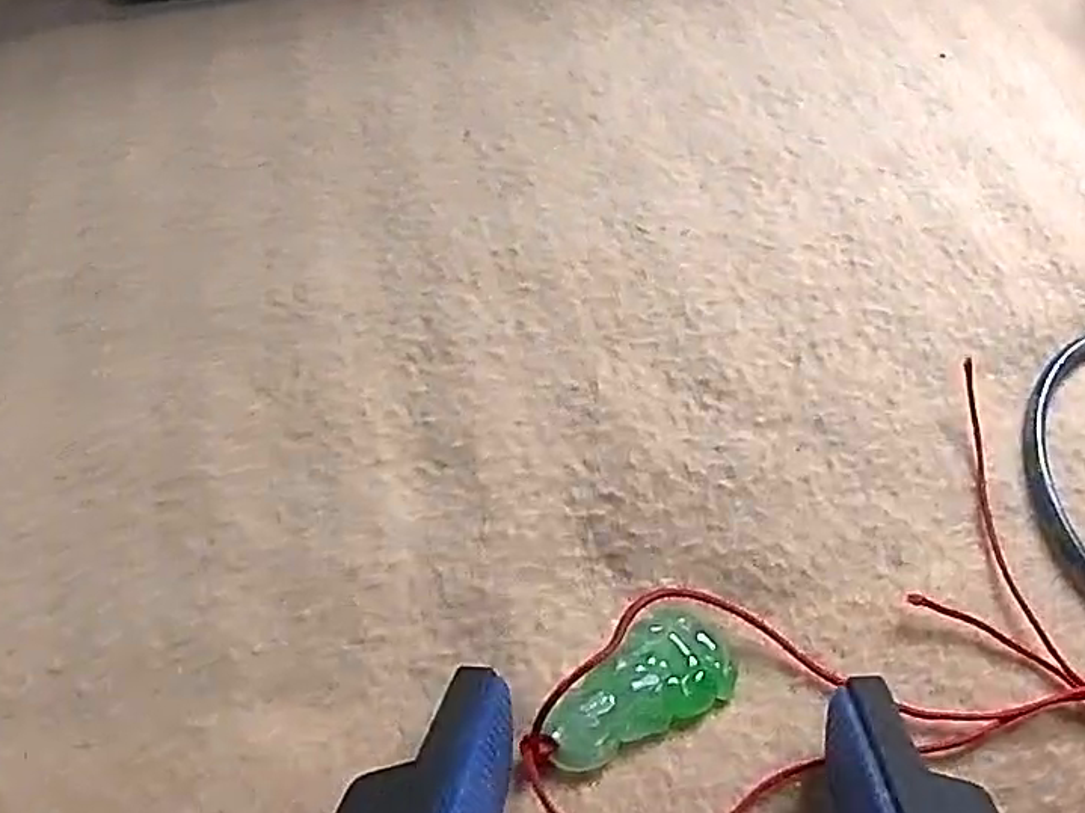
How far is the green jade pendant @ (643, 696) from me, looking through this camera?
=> 4.9 in
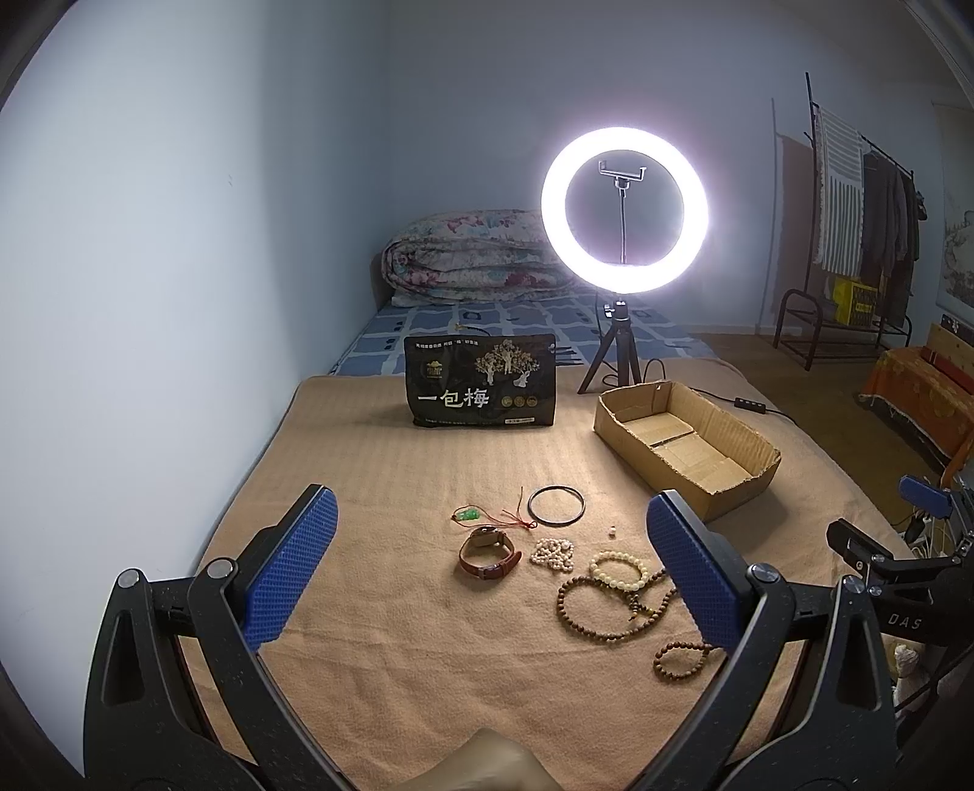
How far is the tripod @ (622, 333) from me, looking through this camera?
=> 22.7 in
